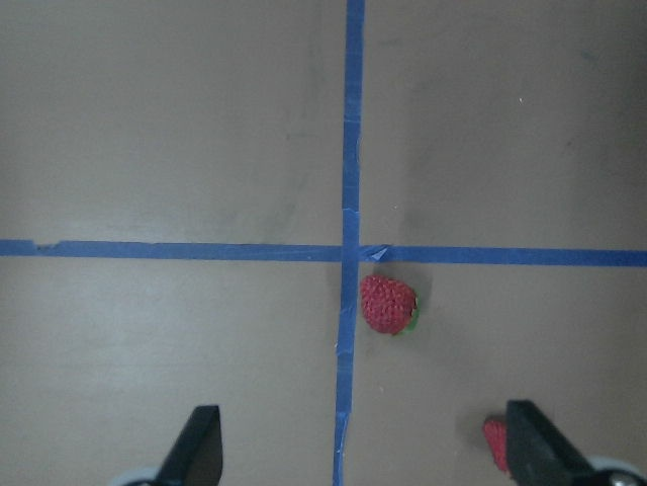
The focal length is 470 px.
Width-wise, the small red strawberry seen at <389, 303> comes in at 3.0 centimetres.
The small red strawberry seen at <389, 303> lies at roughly 25.6 centimetres from the camera.
